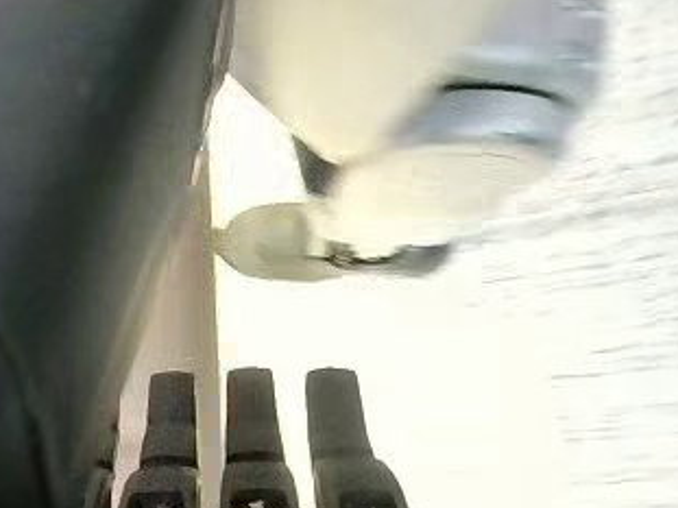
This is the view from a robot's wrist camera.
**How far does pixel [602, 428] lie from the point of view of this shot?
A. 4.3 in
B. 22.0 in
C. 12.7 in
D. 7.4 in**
B.

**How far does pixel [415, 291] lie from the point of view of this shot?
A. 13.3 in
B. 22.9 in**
B.

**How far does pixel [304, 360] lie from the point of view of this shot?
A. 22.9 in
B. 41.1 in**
A.

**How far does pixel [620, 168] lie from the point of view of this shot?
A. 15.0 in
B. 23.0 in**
B.

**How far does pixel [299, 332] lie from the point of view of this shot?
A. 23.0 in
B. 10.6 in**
A.

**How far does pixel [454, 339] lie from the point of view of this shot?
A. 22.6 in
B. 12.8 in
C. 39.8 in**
A.

